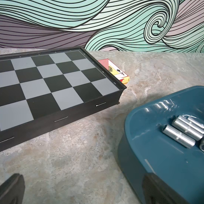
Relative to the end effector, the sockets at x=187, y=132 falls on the right.
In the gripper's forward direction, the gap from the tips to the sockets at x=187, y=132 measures 12.8 centimetres.
